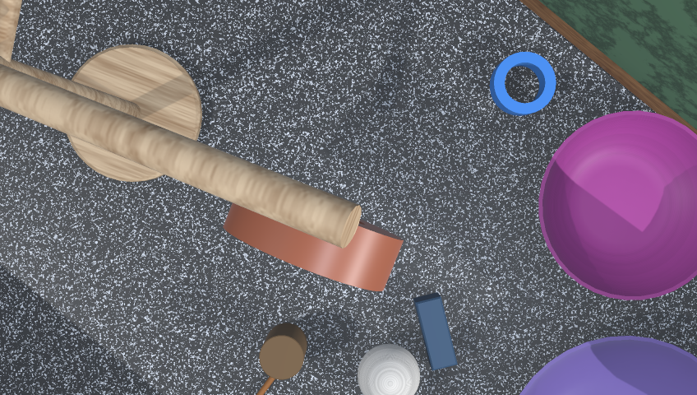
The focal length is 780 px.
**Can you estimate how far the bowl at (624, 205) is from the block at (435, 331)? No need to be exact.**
19 cm.

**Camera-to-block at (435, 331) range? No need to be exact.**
61 cm.

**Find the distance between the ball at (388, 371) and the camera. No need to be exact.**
59 cm.

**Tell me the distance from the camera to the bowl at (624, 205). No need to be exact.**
63 cm.

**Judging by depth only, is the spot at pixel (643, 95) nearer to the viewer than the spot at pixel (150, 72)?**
No.

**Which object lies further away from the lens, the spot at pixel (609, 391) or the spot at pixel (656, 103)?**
The spot at pixel (656, 103).

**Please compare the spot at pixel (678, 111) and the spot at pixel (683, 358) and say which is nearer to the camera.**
The spot at pixel (683, 358).

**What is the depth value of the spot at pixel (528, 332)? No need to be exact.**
64 cm.

